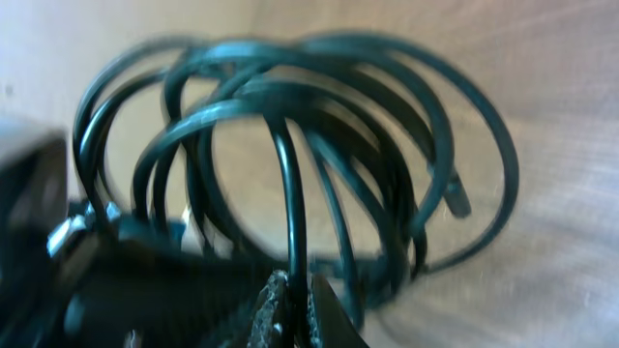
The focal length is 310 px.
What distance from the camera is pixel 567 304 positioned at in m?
0.201

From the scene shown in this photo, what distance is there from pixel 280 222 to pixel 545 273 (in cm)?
35.0

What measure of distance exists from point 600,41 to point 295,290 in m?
0.292

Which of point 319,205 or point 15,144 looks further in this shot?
point 319,205

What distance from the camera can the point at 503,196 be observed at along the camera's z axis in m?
0.250

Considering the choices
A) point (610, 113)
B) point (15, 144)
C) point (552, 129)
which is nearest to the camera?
point (15, 144)

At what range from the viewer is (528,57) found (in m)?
0.264

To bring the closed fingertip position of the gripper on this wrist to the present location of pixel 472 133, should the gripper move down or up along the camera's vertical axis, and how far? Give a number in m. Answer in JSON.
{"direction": "up", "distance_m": 0.070}

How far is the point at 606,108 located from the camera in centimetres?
21.4

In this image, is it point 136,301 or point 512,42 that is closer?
point 136,301

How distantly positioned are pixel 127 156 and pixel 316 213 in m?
0.633

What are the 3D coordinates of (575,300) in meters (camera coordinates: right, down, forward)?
(0.172, 0.082, 0.199)

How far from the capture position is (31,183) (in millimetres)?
108

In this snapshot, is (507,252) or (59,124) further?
(59,124)

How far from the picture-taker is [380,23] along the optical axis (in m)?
0.437

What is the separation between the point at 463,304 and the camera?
0.251 m

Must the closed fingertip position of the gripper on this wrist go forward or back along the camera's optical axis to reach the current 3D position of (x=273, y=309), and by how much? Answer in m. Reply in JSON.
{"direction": "back", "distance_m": 0.026}

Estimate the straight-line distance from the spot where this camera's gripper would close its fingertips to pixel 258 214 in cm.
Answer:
47.4

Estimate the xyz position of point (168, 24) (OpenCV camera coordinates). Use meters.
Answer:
(-0.356, -0.382, 0.804)

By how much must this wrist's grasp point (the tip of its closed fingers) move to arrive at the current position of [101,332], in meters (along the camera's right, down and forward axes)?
(-0.069, 0.019, 0.010)

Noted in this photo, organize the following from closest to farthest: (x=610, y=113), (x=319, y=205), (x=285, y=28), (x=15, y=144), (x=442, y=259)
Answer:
(x=15, y=144)
(x=610, y=113)
(x=442, y=259)
(x=319, y=205)
(x=285, y=28)

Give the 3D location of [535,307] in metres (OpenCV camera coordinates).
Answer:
(0.157, 0.093, 0.214)

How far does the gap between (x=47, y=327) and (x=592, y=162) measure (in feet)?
1.001

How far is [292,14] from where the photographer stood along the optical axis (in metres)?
0.692

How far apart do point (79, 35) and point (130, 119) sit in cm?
21.3

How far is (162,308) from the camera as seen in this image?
0.114m

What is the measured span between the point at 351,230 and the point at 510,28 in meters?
0.256
